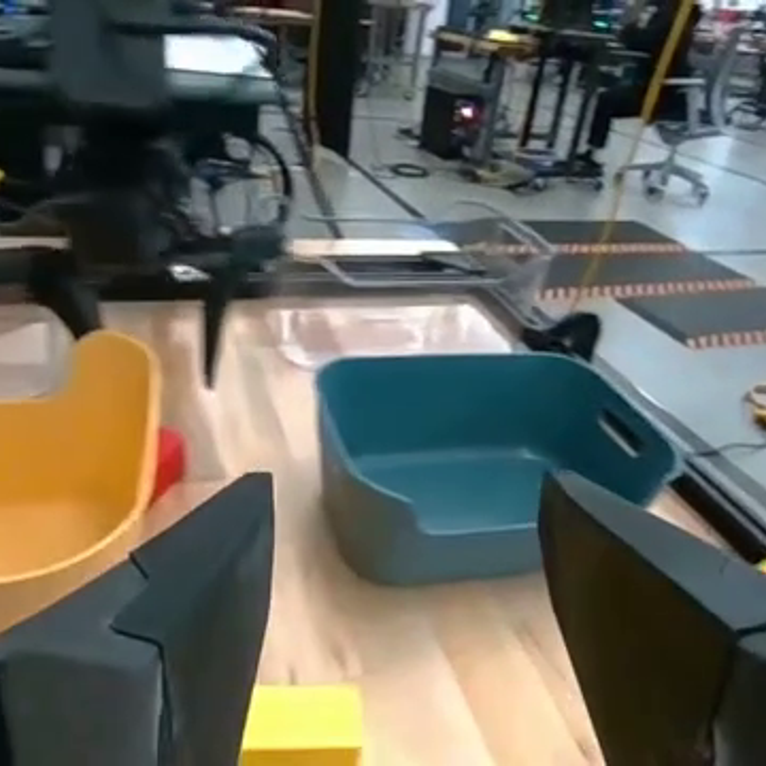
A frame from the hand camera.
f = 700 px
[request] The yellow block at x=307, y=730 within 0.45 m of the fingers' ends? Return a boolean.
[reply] true
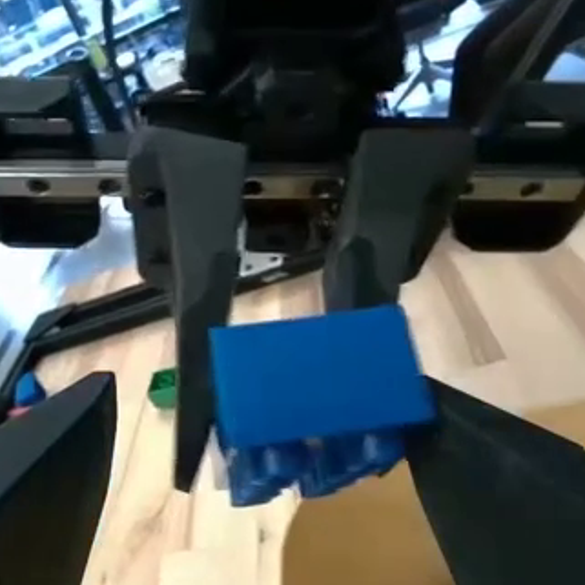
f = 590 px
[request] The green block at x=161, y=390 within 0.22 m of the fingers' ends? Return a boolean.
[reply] false
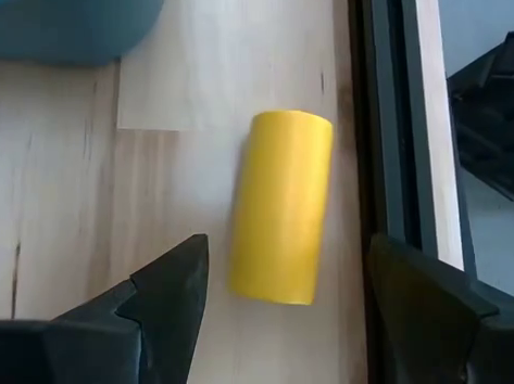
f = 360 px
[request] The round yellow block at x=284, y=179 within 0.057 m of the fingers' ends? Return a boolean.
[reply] true
